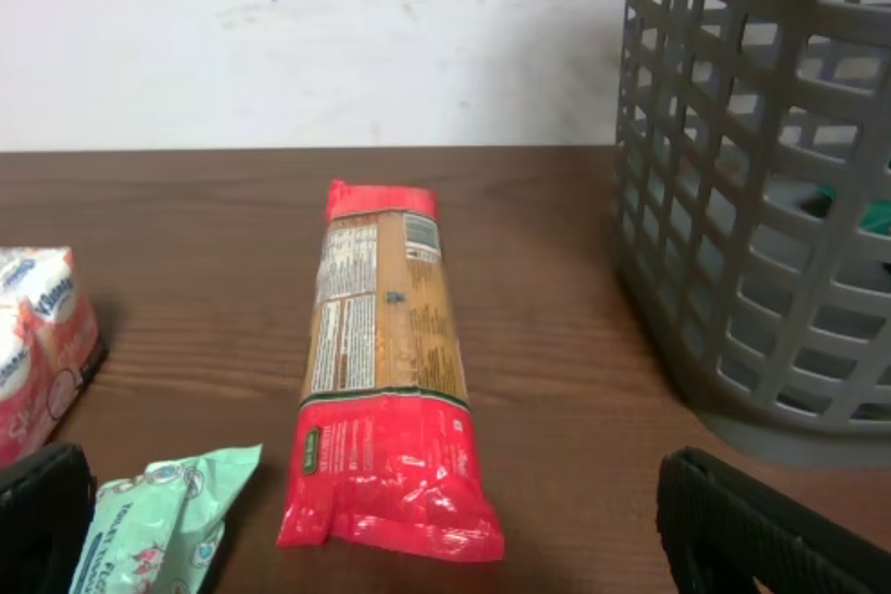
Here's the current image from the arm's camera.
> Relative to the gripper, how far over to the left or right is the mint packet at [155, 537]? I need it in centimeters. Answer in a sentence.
The left/right gap between the gripper fingers and the mint packet at [155, 537] measures 7.7 cm left.
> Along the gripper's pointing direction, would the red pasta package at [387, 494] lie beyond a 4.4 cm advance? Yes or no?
Yes
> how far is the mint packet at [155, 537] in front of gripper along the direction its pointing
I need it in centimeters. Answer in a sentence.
The remaining forward travel before the fingers are even with the mint packet at [155, 537] is 7.4 cm.
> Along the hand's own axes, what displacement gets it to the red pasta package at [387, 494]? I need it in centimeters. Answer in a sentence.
Using the gripper's own axes, the move from the fingertips to the red pasta package at [387, 494] is 0.7 cm right, 11.9 cm down and 10.7 cm forward.
